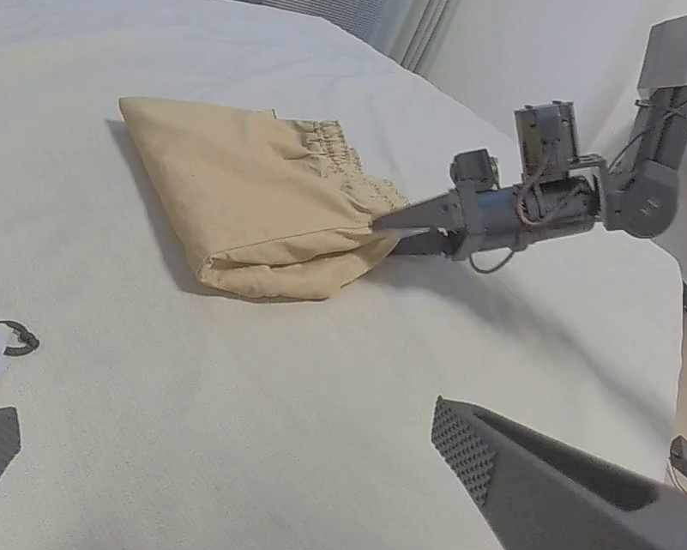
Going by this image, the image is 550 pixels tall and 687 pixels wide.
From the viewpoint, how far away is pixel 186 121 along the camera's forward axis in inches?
15.36

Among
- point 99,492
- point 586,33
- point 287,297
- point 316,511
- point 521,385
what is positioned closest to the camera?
point 99,492

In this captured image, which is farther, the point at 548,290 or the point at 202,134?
the point at 548,290

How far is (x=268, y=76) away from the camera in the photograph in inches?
27.89

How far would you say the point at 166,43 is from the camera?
63.6 cm

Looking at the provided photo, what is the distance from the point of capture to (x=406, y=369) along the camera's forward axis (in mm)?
360

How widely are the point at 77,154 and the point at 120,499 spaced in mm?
296

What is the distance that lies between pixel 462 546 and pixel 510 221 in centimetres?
26.1

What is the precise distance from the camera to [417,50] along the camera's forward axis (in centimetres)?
189.2

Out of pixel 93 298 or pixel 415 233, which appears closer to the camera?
pixel 93 298

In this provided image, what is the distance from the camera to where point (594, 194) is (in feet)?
1.324

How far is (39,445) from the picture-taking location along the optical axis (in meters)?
0.185

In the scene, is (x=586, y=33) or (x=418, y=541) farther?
(x=586, y=33)

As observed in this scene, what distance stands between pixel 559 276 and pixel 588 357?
15.0 cm

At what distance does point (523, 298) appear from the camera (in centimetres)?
53.1

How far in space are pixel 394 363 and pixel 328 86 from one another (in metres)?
0.624

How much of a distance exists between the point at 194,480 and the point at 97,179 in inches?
10.13

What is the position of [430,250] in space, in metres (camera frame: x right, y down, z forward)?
(0.085, -0.023, 0.442)

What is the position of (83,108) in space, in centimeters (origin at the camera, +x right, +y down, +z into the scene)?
(-26.9, -17.2, 38.9)

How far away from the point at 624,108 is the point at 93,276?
8.574 ft

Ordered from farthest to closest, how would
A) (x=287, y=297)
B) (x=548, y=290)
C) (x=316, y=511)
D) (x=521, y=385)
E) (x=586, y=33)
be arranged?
(x=586, y=33) > (x=548, y=290) > (x=521, y=385) > (x=287, y=297) > (x=316, y=511)

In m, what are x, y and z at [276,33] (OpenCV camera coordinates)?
(-0.148, -0.612, 1.017)

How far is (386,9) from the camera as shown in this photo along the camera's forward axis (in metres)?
1.746
